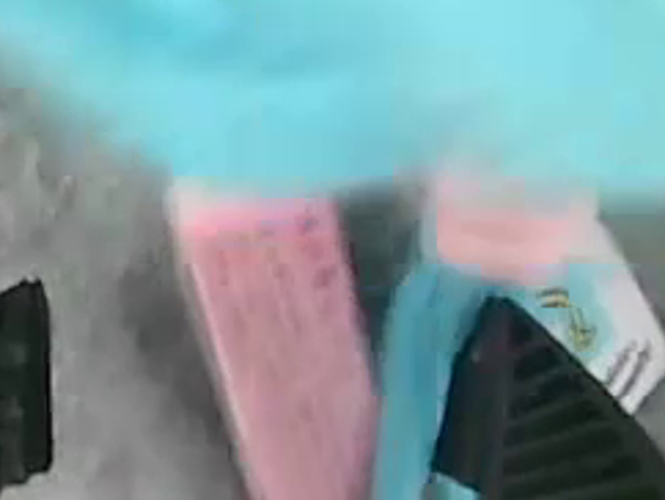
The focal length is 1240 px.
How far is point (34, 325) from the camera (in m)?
0.12
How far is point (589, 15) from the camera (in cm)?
13.9
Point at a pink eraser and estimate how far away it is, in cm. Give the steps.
Position in the image: (267, 262)
Edges: (224, 406), (368, 370)
Apparent size = √((368 − 224)² + (406 − 370)²) = 148 px
True size ≈ 1.6 cm
Depth = focal length × true size ÷ apparent size = 1240 × 1.6 ÷ 148 = 13.4 cm
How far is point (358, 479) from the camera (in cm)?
14.0
